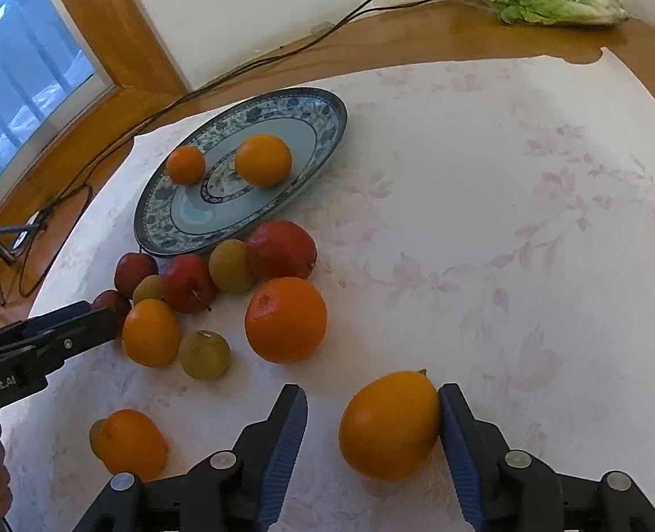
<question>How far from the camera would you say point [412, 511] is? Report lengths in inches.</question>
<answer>Around 3.9 in.</answer>
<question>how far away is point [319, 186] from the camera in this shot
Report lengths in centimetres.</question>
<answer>It's 21.4 cm away.</answer>
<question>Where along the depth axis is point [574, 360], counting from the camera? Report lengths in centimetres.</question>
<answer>10.6 cm, roughly.</answer>
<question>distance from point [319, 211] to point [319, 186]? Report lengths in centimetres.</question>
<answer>2.3 cm or so.</answer>
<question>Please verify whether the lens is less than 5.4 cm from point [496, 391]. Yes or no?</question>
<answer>No.</answer>
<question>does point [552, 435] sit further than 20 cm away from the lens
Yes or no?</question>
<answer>No.</answer>
